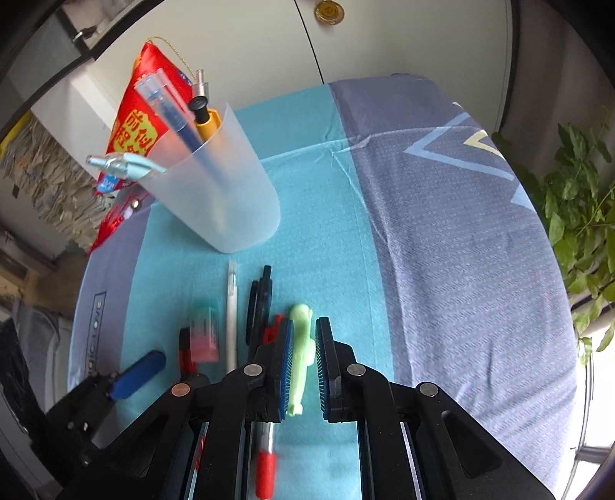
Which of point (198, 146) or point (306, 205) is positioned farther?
point (306, 205)

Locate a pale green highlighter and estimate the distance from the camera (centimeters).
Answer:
(302, 346), 13.3 centimeters

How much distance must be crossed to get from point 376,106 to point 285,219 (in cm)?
18.2

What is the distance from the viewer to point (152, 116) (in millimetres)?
188

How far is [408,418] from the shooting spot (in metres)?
0.060

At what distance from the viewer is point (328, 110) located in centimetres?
24.4

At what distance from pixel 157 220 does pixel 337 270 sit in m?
0.226

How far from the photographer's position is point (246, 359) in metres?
0.144

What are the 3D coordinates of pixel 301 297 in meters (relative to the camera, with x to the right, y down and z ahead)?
(-0.003, 0.023, 0.154)

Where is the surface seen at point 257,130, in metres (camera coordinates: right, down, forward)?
(-0.061, -0.169, 0.265)

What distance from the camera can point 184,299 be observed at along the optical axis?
181mm

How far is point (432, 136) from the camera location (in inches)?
7.11

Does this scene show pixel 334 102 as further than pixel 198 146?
Yes

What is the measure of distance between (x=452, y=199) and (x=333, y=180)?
0.099 metres

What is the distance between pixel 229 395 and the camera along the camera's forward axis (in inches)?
2.47

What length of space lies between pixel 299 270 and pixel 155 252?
169 millimetres

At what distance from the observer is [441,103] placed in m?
0.201

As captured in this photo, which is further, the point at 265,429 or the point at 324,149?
the point at 324,149
